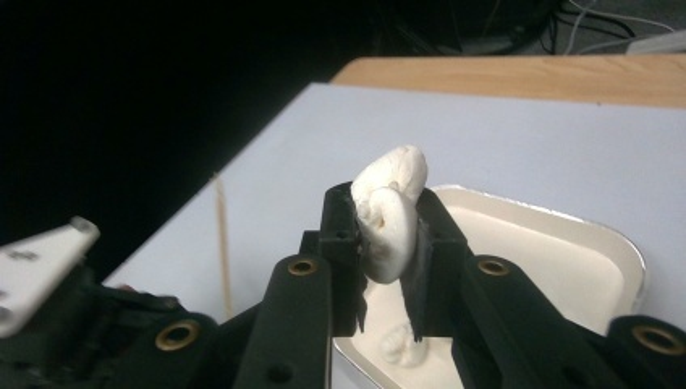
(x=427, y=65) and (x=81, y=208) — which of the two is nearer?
(x=427, y=65)

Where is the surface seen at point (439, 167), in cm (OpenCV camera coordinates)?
(8.9, -2.4, 32.2)

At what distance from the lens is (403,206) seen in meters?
0.091

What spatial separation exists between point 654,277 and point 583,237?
3.8 centimetres

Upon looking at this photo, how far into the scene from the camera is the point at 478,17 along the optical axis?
1374 mm

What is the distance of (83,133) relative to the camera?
863mm

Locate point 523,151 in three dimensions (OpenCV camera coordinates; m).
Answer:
(0.150, -0.035, 0.290)

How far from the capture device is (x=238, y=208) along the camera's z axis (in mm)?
427

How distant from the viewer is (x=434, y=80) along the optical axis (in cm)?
45.8

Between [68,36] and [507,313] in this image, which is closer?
[507,313]

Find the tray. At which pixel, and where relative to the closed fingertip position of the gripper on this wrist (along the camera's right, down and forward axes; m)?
[567,260], offset (0.131, 0.034, 0.104)

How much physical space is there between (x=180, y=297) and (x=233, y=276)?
0.222 ft

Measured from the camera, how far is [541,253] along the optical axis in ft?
0.743

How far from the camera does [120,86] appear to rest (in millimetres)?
890

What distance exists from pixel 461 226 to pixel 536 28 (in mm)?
1462

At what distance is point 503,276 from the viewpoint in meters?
0.069

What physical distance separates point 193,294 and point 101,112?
753mm

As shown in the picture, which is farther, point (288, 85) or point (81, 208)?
point (288, 85)
